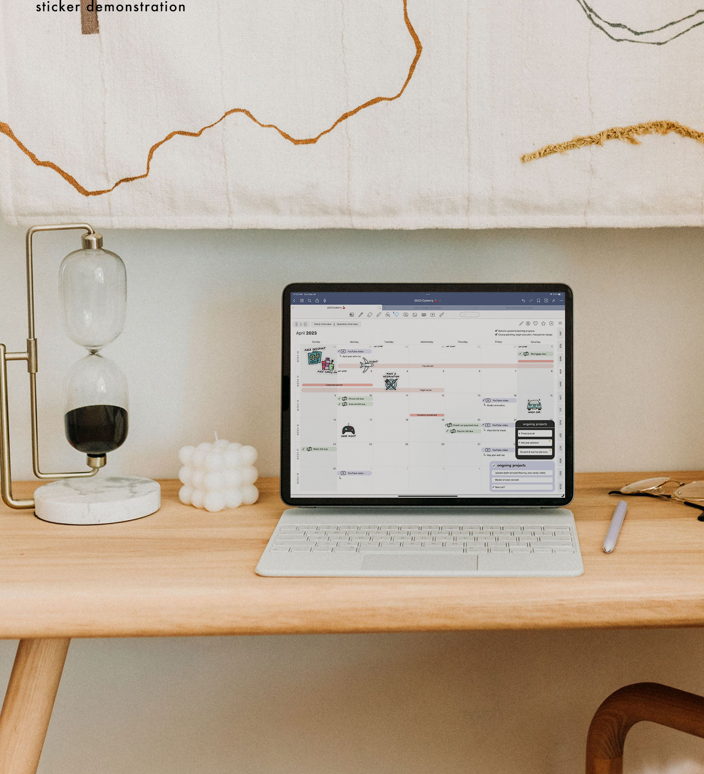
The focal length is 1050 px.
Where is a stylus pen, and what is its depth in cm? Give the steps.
Pixel: (615, 526)
Endpoints: (606, 552), (623, 500)
Apparent span = √((623 - 606)² + (552 - 500)²) = 55 px
Actual span ≈ 5.0 cm
Depth = focal length · actual span / apparent span = 1050 · 5.0 / 55 = 95.5 cm
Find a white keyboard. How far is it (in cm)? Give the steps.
Pixel: (424, 542)
Endpoints: (268, 545), (577, 542)
Apparent span = √((577 - 268)² + (545 - 542)²) = 309 px
Actual span ≈ 27.3 cm
Depth = focal length · actual span / apparent span = 1050 · 27.3 / 309 = 92.8 cm
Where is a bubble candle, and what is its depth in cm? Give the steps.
Pixel: (218, 475)
Endpoints: (178, 476), (258, 474)
Apparent span = √((258 - 178)² + (476 - 474)²) = 80 px
Actual span ≈ 7.9 cm
Depth = focal length · actual span / apparent span = 1050 · 7.9 / 80 = 103.7 cm
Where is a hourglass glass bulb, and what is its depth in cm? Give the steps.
Pixel: (94, 333)
Endpoints: (94, 233), (98, 465)
Apparent span = √((98 - 94)² + (465 - 233)²) = 232 px
Actual span ≈ 22.6 cm
Depth = focal length · actual span / apparent span = 1050 · 22.6 / 232 = 102.3 cm
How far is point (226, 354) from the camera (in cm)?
114.9
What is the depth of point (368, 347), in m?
1.020
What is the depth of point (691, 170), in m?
1.064
